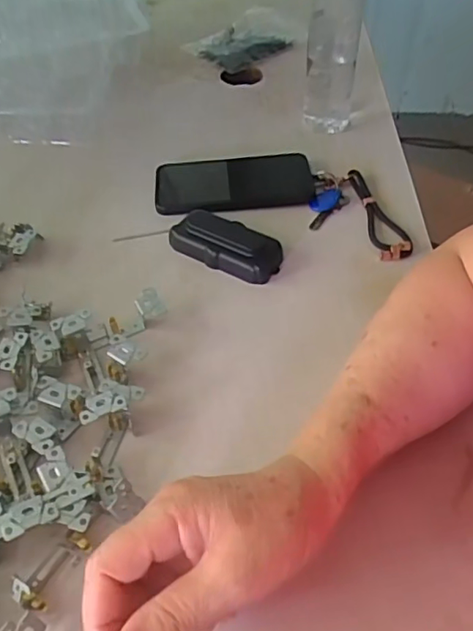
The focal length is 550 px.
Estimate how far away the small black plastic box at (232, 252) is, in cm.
51.8
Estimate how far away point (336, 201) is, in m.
0.538
